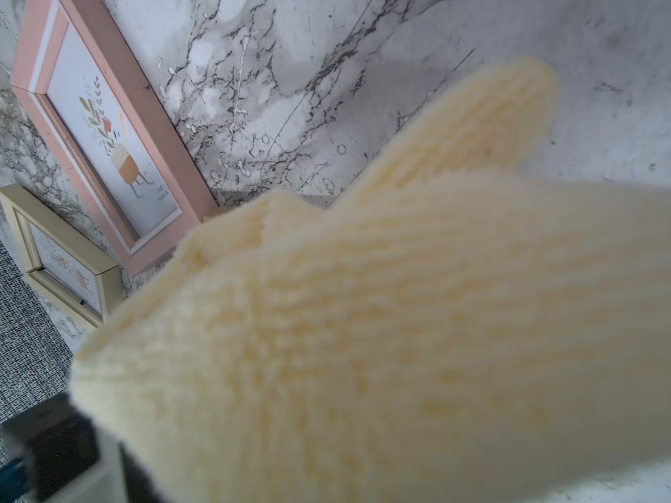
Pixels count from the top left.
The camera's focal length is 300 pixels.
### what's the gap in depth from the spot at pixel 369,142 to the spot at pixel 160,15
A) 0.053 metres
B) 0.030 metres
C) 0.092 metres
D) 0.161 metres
B

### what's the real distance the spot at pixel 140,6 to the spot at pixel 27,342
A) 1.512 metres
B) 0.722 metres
B

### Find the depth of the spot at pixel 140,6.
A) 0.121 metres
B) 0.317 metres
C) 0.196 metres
C

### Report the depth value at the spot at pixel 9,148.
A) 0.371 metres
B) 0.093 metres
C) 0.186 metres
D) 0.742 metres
A

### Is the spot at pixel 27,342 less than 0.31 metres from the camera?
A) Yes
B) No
B

